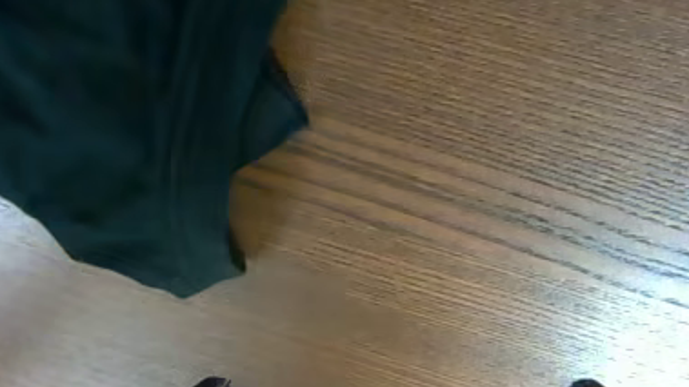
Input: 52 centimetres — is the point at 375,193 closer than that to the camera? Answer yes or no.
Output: Yes.
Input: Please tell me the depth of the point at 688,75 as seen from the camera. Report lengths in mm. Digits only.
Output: 173
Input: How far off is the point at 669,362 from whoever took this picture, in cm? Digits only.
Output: 21.5
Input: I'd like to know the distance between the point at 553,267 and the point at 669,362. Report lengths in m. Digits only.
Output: 0.060
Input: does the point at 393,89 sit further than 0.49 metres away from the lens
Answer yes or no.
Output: No.
